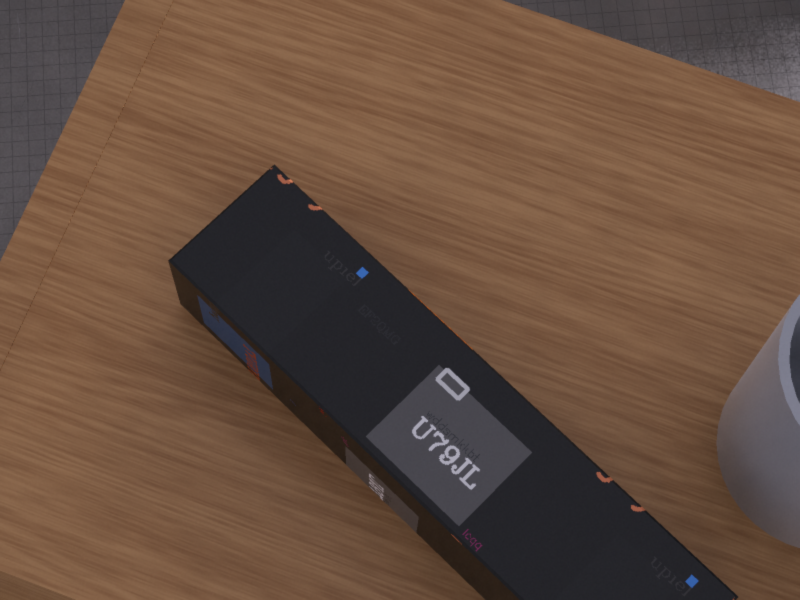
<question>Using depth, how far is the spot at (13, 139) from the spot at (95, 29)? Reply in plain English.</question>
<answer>As the crow flies, the spot at (13, 139) to the spot at (95, 29) is 90 mm.</answer>
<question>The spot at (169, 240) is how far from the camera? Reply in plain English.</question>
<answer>As far as I can tell, the spot at (169, 240) is 586 mm from the camera.</answer>
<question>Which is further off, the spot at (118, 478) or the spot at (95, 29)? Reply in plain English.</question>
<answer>Seen from the camera, of the spot at (118, 478) and the spot at (95, 29) the further one is the spot at (95, 29).</answer>
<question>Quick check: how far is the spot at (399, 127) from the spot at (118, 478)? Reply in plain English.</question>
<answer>Measured point to point, the spot at (399, 127) and the spot at (118, 478) are 147 mm apart.</answer>
